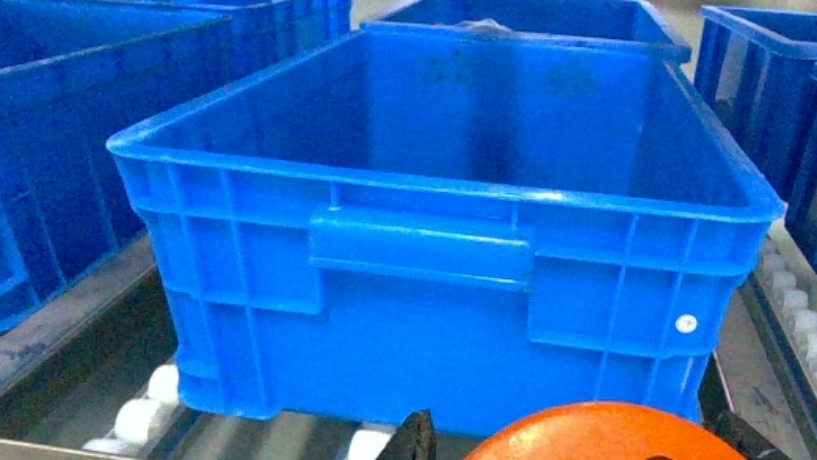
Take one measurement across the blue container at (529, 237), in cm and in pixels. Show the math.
Physical size ≈ 29.6 cm
Edges: (137, 209), (755, 254)
Apparent size = √((755 - 137)² + (254 - 209)²) = 620 px
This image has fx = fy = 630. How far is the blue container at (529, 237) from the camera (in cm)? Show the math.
Depth = focal length · physical size / apparent size = 630 · 29.6 / 620 = 30.1 cm
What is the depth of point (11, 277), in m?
0.444
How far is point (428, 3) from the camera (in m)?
0.902
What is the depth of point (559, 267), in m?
0.292
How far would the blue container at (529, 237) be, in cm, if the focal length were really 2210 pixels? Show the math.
Depth = focal length · physical size / apparent size = 2210 · 29.6 / 620 = 105.5 cm
